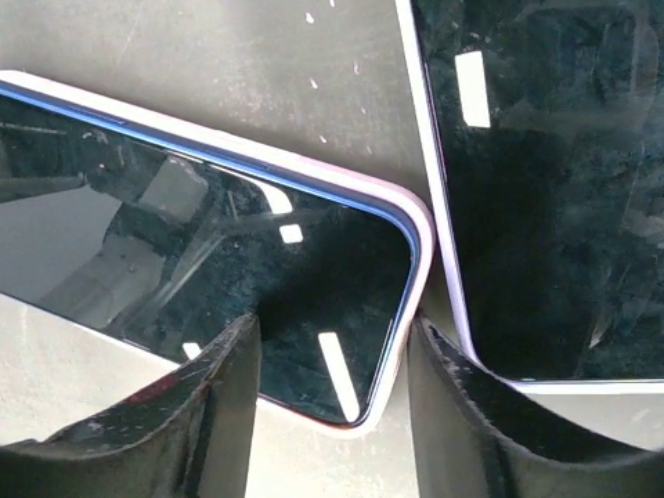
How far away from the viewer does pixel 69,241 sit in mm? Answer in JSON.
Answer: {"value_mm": 167}
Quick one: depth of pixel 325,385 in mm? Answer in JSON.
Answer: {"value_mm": 149}
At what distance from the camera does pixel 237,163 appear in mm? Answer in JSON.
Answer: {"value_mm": 137}
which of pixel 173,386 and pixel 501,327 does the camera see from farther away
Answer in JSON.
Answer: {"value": "pixel 501,327"}
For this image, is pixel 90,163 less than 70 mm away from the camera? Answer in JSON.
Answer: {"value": false}
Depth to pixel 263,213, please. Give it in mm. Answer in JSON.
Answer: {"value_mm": 138}
